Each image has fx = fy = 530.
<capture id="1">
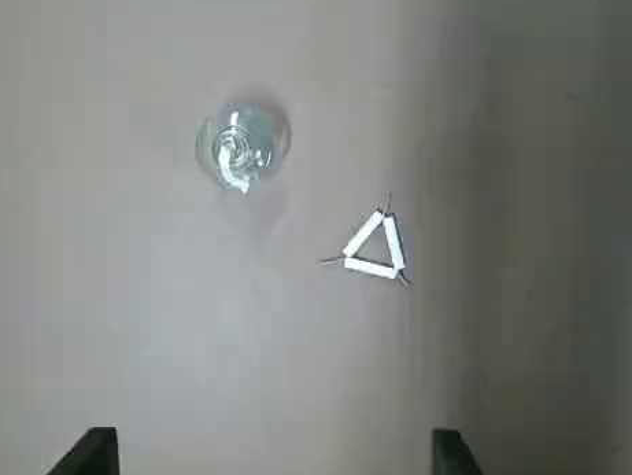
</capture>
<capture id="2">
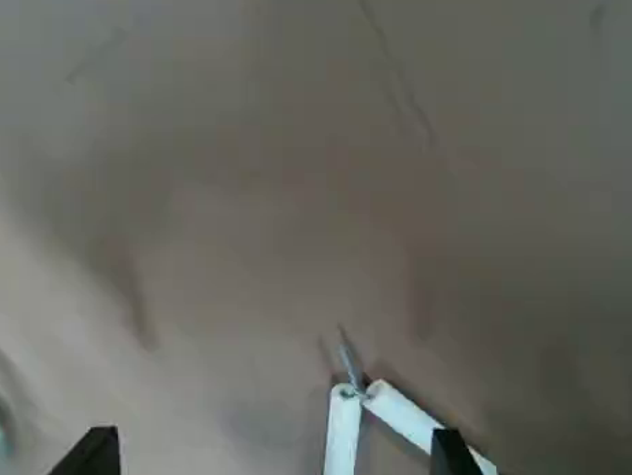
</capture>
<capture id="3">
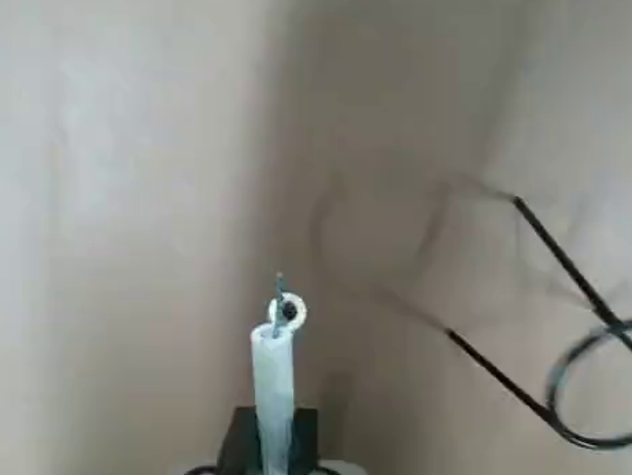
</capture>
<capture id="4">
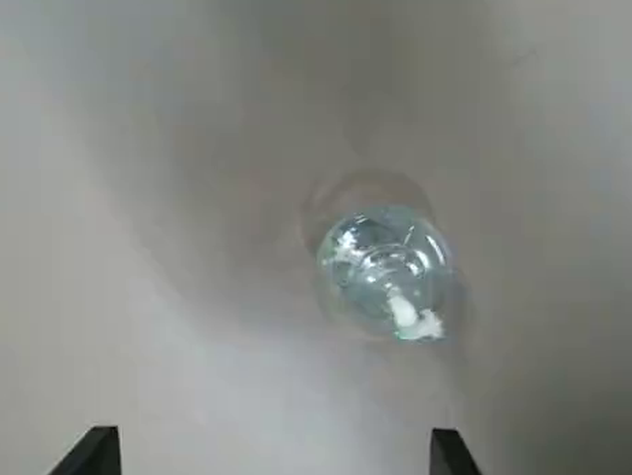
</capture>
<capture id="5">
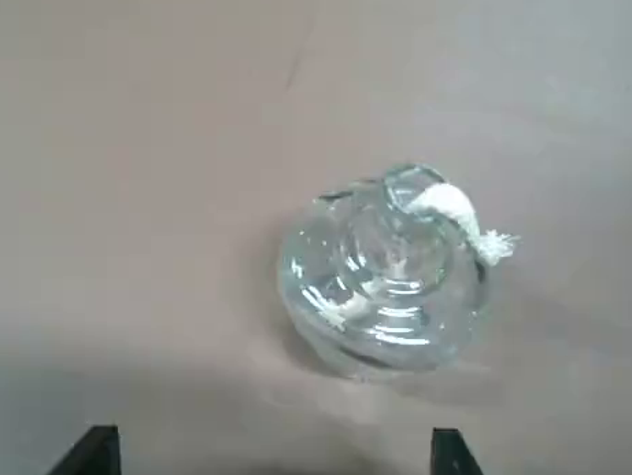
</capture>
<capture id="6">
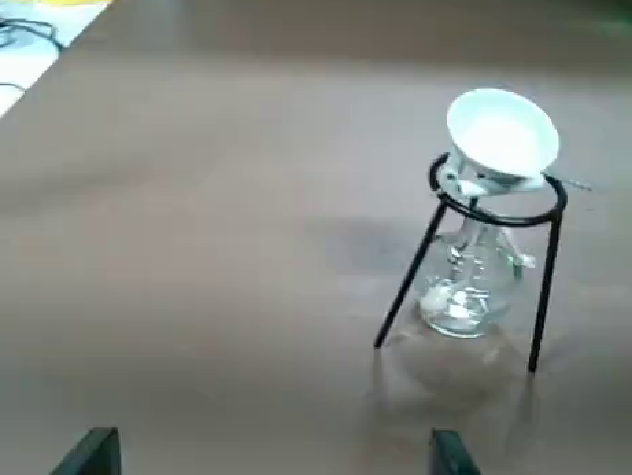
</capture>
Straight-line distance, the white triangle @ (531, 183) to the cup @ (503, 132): 34 millimeters.
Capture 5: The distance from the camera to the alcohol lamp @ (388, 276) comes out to 206 millimeters.
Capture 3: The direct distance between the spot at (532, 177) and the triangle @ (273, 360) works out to 274 millimeters.
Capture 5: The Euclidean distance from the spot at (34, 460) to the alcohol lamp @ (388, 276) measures 151 millimeters.
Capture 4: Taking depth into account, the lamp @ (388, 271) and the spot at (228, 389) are 131 millimeters apart.
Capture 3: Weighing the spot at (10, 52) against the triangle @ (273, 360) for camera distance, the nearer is the triangle @ (273, 360).
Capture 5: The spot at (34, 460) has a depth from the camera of 192 millimeters.
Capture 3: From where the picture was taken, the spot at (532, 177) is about 356 millimeters away.
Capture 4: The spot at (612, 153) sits 335 millimeters from the camera.
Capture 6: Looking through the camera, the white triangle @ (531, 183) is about 301 millimeters away.
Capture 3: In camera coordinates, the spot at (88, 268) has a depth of 360 millimeters.
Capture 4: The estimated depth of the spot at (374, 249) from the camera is 337 millimeters.
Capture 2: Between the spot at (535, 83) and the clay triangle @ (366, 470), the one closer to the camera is the spot at (535, 83).
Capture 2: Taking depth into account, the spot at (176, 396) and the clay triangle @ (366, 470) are 74 millimeters apart.
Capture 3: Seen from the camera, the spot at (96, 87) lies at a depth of 318 millimeters.
